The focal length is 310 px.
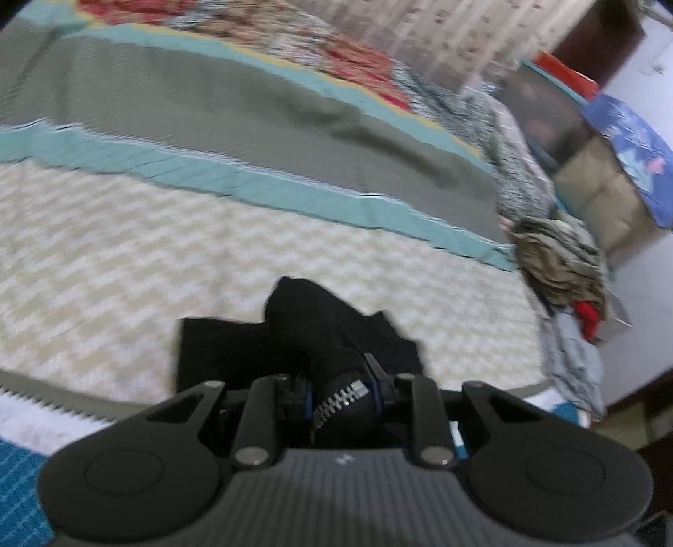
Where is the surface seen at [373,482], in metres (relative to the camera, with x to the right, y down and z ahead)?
(0.006, 0.038, 0.053)

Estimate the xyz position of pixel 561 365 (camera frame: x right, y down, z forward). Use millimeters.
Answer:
(425, 151, 491)

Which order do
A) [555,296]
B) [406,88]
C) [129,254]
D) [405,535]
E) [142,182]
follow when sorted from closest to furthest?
[405,535] → [129,254] → [142,182] → [555,296] → [406,88]

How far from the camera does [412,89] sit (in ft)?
2.865

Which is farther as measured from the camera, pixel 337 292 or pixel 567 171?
pixel 567 171

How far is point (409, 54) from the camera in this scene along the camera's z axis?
107.4 centimetres

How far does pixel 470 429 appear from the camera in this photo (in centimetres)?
7.5

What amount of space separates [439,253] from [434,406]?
1.597ft

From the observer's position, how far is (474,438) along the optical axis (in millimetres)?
71

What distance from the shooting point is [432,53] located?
106.7cm

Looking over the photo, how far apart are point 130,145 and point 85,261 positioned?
21.5 cm

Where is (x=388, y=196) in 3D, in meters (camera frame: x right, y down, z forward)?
(0.079, -0.166, 0.546)

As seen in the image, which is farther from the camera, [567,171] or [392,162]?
[567,171]

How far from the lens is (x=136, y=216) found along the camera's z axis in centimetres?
28.9

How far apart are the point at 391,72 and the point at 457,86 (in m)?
0.509

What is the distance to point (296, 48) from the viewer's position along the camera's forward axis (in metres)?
0.626

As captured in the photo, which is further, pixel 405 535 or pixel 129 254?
pixel 129 254

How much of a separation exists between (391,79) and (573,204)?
28.45 inches

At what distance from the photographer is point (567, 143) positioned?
840mm

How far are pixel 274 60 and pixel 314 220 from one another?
0.382m

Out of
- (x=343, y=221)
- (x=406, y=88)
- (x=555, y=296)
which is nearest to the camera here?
(x=343, y=221)

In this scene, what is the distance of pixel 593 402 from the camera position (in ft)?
1.623

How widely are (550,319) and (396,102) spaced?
646 mm
